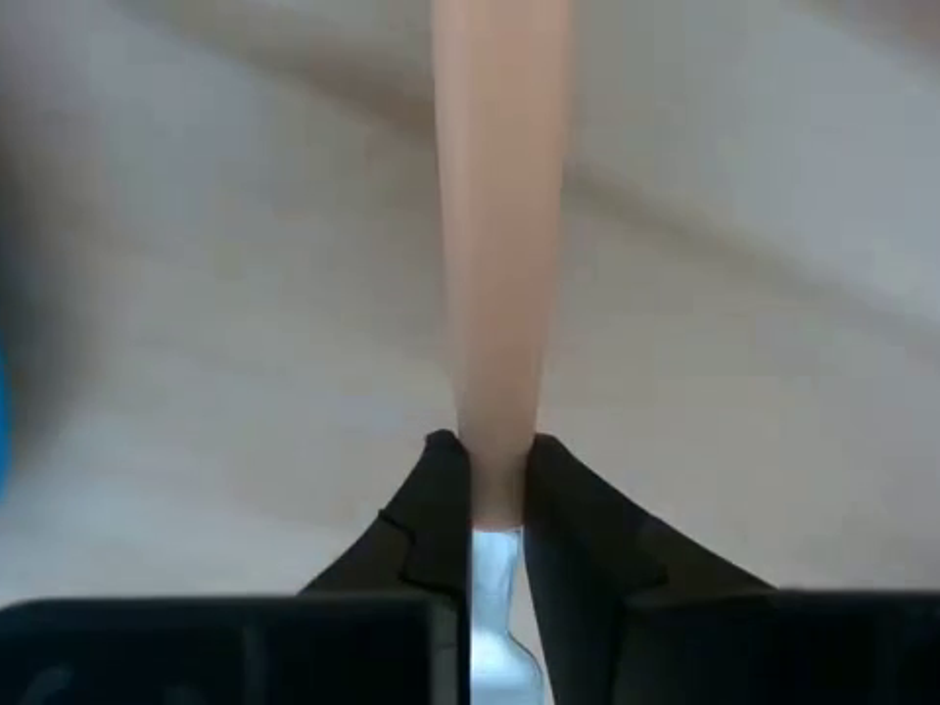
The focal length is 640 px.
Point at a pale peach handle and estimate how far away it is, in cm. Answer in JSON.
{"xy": [502, 38], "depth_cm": 6.9}
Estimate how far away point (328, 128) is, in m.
0.12
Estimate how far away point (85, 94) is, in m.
0.12
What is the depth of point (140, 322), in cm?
14.1
